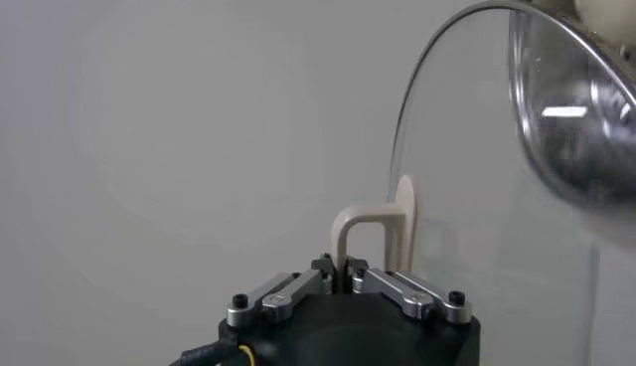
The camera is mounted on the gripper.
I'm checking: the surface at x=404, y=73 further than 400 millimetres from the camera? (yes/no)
yes

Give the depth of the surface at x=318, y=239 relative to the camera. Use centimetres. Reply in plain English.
Measured from the camera, the surface at x=318, y=239 is 62 centimetres away.

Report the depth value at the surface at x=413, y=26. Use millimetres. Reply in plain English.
The range from the camera to the surface at x=413, y=26 is 538 millimetres.

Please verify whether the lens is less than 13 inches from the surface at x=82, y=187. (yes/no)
no

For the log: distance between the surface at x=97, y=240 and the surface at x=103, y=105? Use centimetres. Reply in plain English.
As the crow flies, the surface at x=97, y=240 to the surface at x=103, y=105 is 27 centimetres.

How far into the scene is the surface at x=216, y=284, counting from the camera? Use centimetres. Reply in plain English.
The distance between the lens and the surface at x=216, y=284 is 66 centimetres.

